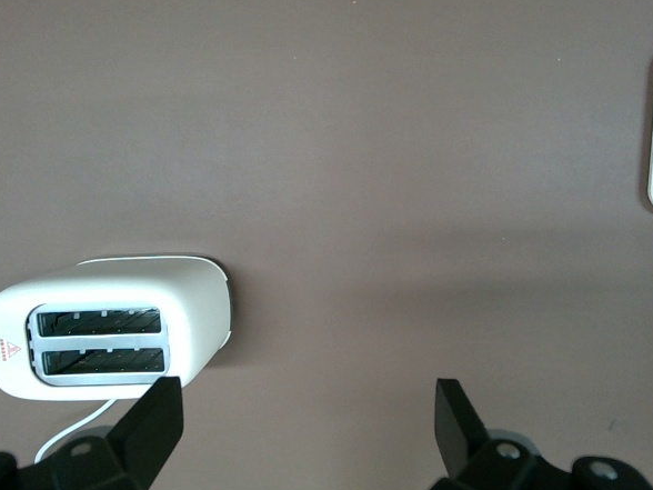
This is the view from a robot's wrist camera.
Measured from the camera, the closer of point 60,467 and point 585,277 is point 60,467.
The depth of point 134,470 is 119 millimeters.
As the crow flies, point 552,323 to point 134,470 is 593 millimeters.
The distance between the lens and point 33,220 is 590 millimeters.
